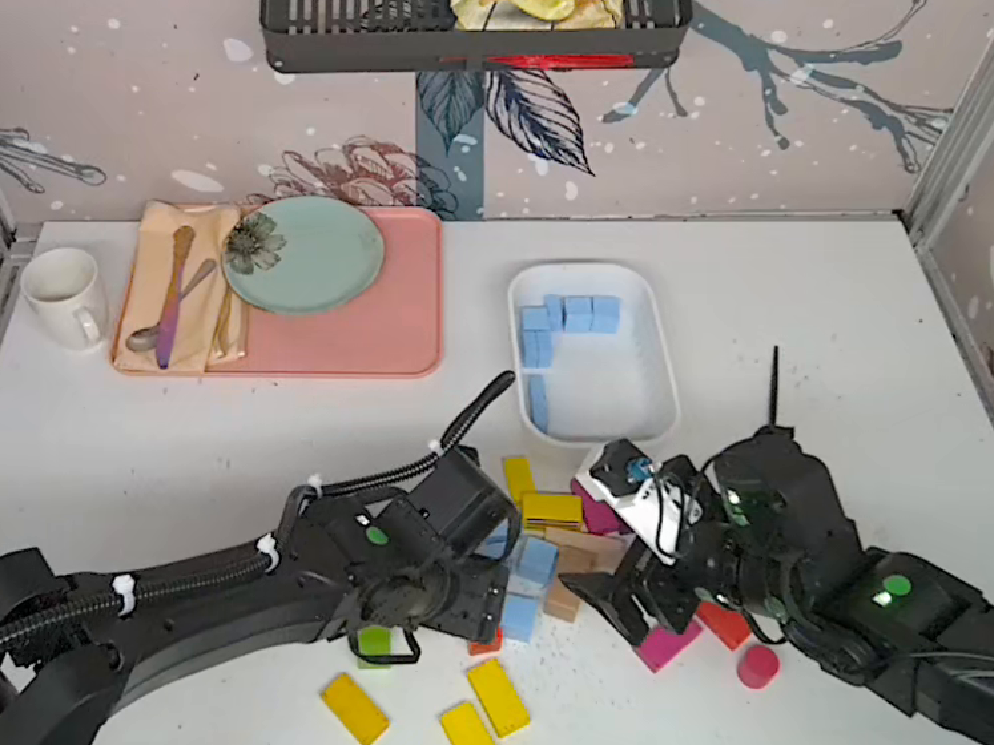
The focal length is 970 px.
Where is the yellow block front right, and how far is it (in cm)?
(503, 704), 85.0 cm
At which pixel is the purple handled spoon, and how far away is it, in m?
(184, 236), 1.211 m
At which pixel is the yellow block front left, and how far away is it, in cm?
(366, 724), 83.9 cm
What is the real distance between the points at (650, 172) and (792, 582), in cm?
70.6
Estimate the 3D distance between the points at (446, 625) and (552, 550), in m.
0.187
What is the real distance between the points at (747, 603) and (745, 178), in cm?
69.1
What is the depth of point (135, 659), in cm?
46.5
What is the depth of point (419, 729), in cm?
83.7
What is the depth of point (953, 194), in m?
1.199
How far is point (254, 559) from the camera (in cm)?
54.2
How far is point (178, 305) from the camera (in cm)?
113.7
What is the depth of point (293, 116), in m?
1.141
